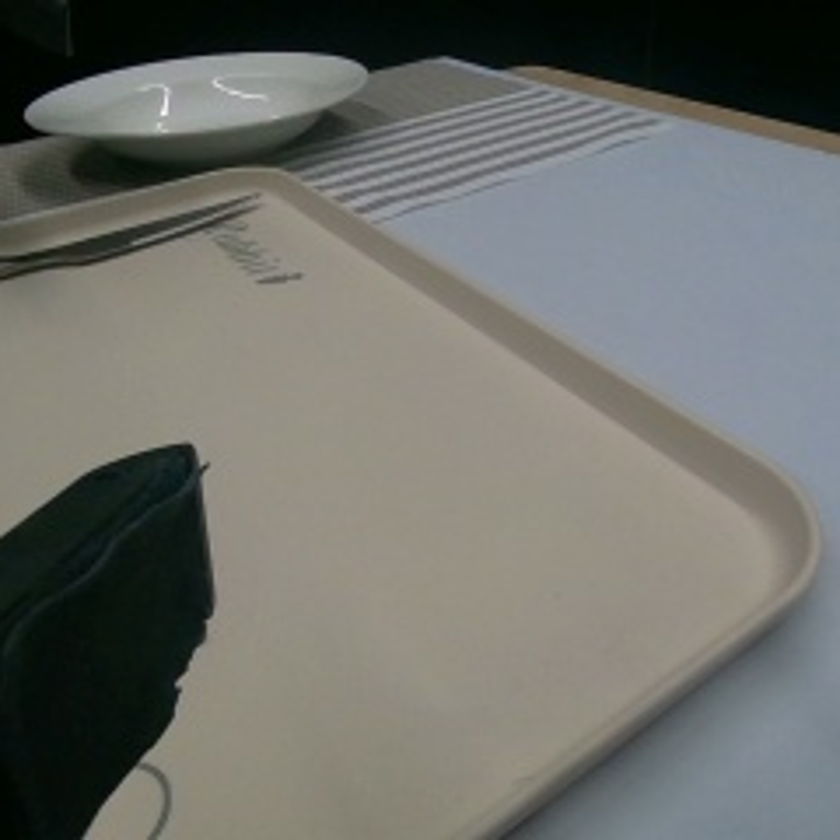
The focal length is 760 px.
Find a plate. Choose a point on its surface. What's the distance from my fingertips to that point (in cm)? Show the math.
Where the fingertips would meet: pixel (555, 478), depth ≈ 11.2 cm
Plate: pixel (194, 96), depth ≈ 53.3 cm
Ahead = object depth - fingertip depth = 53.3 - 11.2 = 42.1 cm
Right of the fingertips ≈ -22.1 cm
Down from the fingertips ≈ -23.8 cm
Total distance = sqrt(ahead^2 + right^2 + down^2) = sqrt(42.1^2 + (-22.1)^2 + (-23.8)^2) = 53.2 cm
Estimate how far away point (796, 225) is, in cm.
35.6
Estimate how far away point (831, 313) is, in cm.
28.9
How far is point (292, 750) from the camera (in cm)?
15.4
